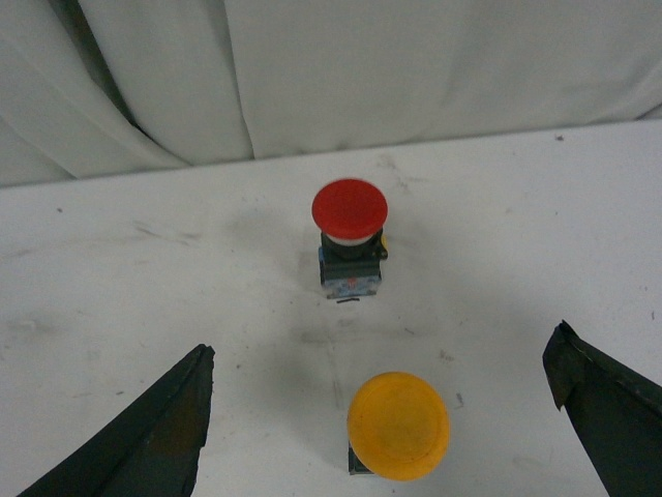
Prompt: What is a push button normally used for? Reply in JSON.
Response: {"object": "push button", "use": "pressing to operate or stop a machine or circuit"}

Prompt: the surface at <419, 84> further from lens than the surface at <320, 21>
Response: yes

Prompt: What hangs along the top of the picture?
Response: Pale grey fabric, like a curtain

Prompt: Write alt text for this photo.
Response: A red push button and a yellow-orange one stand on a scuffed white surface between two dark gripper fingers.

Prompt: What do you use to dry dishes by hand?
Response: A dish towel

